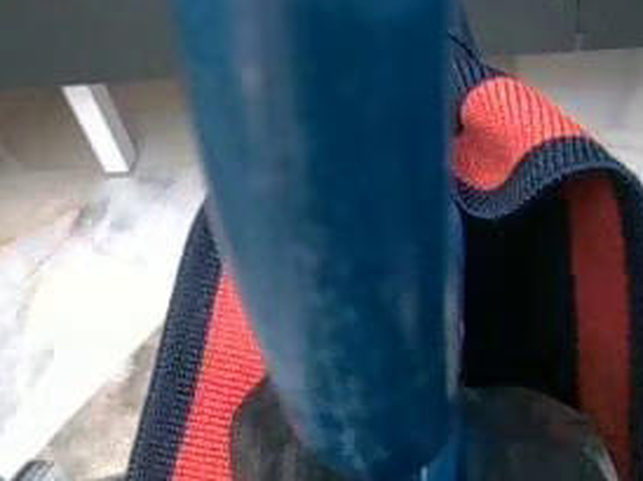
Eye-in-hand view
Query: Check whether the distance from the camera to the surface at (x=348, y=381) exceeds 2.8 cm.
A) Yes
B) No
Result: A
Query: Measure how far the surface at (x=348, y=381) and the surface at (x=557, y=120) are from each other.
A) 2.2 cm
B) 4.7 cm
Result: B
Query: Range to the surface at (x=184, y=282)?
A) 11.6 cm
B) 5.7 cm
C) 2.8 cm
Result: A
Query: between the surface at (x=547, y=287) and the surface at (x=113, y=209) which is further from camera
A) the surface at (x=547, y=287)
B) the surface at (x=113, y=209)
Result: B
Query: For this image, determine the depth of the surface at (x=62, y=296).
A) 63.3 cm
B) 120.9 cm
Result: B
